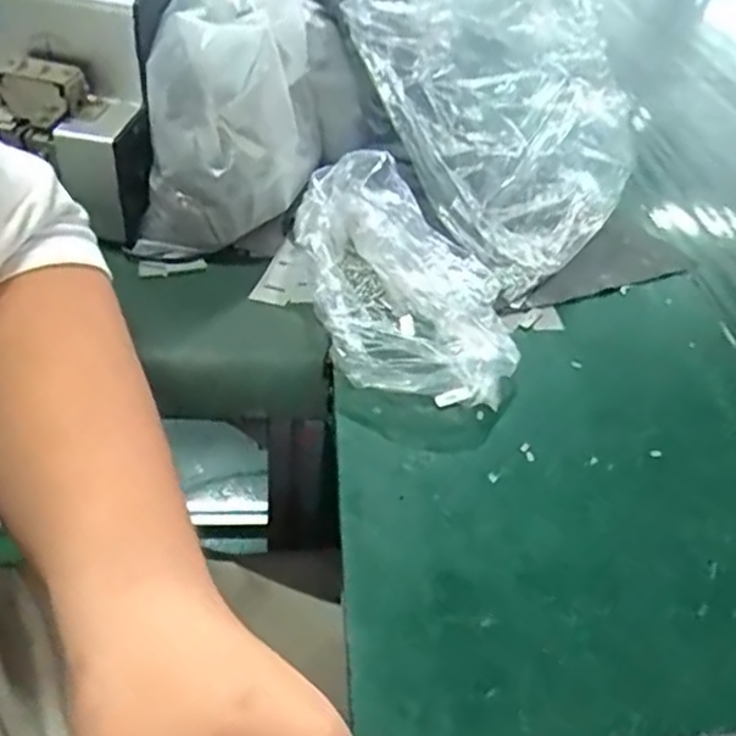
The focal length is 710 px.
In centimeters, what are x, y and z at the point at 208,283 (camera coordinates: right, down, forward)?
(-10.7, -5.7, 48.2)

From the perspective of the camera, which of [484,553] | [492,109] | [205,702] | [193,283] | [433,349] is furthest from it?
[492,109]

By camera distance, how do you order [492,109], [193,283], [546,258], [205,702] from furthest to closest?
[492,109] → [546,258] → [193,283] → [205,702]

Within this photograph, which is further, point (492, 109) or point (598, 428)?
point (492, 109)

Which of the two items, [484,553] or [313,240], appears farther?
[313,240]

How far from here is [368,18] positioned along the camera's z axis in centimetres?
57.2

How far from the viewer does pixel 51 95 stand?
451 mm

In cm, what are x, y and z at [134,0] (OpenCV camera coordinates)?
(-14.6, -22.9, 44.5)

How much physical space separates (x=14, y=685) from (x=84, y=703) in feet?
0.59

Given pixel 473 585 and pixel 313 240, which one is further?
pixel 313 240

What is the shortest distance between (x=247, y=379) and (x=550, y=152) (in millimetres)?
344

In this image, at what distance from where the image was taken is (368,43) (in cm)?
57.7

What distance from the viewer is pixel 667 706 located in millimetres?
311

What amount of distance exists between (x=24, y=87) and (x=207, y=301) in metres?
0.17

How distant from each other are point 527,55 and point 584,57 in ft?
0.18

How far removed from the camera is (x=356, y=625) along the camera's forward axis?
0.33m

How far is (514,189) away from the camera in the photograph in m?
0.60

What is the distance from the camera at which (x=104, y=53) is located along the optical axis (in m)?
0.47

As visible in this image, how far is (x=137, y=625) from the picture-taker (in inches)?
9.17

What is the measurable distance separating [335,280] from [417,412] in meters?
0.10

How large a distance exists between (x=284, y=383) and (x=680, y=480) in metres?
0.24

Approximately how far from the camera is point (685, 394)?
46.9 cm

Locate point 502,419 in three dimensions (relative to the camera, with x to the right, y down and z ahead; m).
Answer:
(0.080, 0.031, 0.425)
